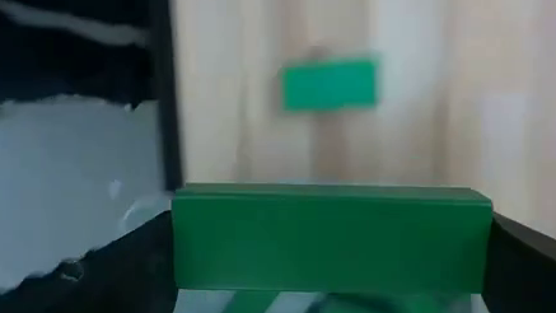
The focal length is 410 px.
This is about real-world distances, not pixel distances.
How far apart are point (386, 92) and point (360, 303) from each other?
13.3 centimetres

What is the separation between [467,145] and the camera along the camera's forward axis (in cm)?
24.6

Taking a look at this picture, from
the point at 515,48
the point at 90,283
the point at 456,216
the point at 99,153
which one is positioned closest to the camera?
the point at 90,283

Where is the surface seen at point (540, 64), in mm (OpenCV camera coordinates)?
(150, -53, 229)

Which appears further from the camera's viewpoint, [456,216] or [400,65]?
[400,65]

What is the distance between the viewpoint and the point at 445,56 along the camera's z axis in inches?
9.63

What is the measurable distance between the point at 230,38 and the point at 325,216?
22.1cm

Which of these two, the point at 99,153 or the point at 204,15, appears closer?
the point at 204,15

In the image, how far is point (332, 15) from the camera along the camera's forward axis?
10.37 inches

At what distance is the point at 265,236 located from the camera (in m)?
0.09

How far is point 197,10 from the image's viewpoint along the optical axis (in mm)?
292

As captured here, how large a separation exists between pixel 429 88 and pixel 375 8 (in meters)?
0.06

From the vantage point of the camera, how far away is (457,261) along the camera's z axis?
92 mm

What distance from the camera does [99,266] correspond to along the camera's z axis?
0.07 metres

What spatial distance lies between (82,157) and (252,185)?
1.30 meters

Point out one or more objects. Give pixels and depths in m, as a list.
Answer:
- green block (331, 237): 0.092 m

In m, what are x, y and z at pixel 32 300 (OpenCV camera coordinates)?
(-0.037, 0.022, 0.064)

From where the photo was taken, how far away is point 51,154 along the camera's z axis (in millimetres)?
1317
